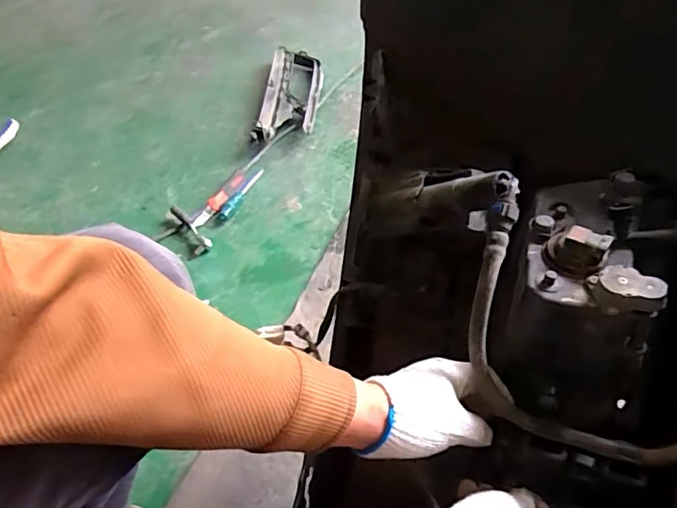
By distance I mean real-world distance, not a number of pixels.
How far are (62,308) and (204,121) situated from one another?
1.171 m

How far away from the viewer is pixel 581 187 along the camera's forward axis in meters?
0.516

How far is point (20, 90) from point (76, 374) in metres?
1.672

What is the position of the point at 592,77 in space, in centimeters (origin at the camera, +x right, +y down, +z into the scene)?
(28.5, -19.7, 58.6)

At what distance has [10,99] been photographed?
1612mm

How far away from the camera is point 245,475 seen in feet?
2.297

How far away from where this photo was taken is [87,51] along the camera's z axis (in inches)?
69.34

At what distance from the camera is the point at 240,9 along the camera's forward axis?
197.7 cm

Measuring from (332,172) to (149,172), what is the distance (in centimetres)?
42.9

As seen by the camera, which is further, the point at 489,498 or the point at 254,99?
the point at 254,99

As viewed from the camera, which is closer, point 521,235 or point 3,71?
point 521,235

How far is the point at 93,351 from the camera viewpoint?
31.6cm

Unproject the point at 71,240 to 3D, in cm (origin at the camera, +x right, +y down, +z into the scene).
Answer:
(-16.8, -0.8, 33.6)

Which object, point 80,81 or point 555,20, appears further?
point 80,81

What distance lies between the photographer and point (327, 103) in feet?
4.620

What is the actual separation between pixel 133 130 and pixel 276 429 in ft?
4.040

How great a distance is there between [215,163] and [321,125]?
0.292 m

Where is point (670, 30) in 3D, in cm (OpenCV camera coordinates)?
(31.7, -21.3, 49.9)

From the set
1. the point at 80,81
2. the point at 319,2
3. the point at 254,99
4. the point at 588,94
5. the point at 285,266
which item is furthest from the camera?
the point at 319,2

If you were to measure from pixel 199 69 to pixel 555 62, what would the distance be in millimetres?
1265

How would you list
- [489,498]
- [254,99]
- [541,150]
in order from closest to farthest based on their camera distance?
[489,498] < [541,150] < [254,99]

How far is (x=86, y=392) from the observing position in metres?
0.309

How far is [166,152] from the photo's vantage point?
1320 mm
